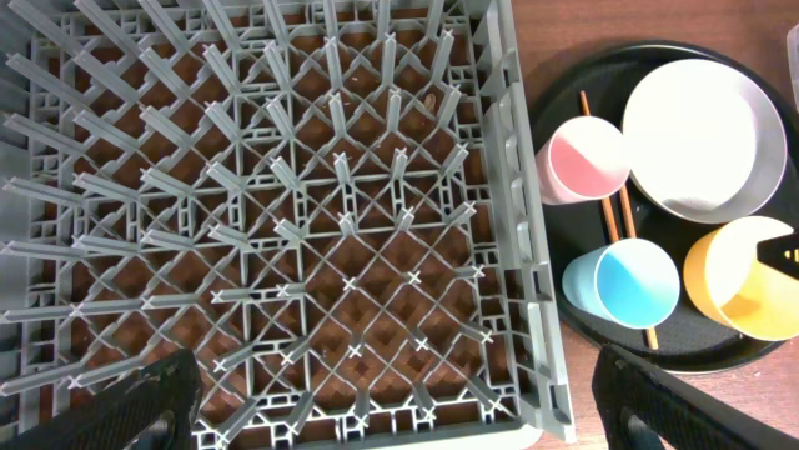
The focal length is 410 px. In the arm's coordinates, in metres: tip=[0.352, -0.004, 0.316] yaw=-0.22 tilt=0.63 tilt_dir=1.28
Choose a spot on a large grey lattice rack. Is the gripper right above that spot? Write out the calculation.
Large grey lattice rack: pixel (512, 188)
Where the gripper would land: (382, 314)
Error right in the picture ≈ 0.119 m
Error up in the picture ≈ 0.116 m
Picture right, in the arm's axes = (cos(yaw), sin(yaw)) = (cos(-0.22), sin(-0.22)) = (0.976, -0.218)
Picture up, in the arm's axes = (-sin(yaw), cos(yaw)) = (0.218, 0.976)
Move = error right × picture right + error up × picture up = 0.119 × (0.976, -0.218) + 0.116 × (0.218, 0.976) = (0.141, 0.087) m
Goal = tip + move = (0.352, -0.004) + (0.141, 0.087) = (0.493, 0.083) m
Length of the move = √(0.141² + 0.087²) = 0.166 m
Lined up (within 0.02 m)? 0.166 ≥ 0.02, so no
